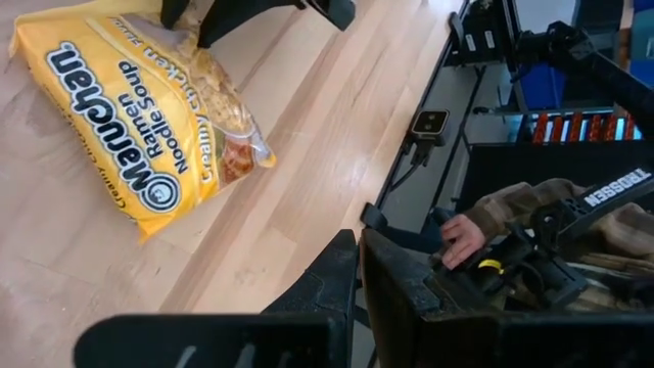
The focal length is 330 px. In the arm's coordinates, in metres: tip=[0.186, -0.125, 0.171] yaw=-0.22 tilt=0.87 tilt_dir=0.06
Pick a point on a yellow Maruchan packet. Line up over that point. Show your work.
Yellow Maruchan packet: at (139, 88)
Going straight down, the gripper lands at: (171, 198)
Gap right in the picture: about -0.013 m
Gap up in the picture: about 0.065 m
Picture right, in the arm's axes = (cos(yaw), sin(yaw)) = (cos(-0.22), sin(-0.22)) = (0.976, -0.218)
Picture up, in the arm's axes = (-sin(yaw), cos(yaw)) = (0.218, 0.976)
Move = gap right * picture right + gap up * picture up = -0.013 * (0.976, -0.218) + 0.065 * (0.218, 0.976) = (0.001, 0.066) m
Target = tip + move = (0.186, -0.125) + (0.001, 0.066) = (0.187, -0.059) m
Length of the move = sqrt(0.001^2 + 0.066^2) = 0.066 m
Lined up before moving (within 0.02 m)? 0.066 >= 0.02, so no
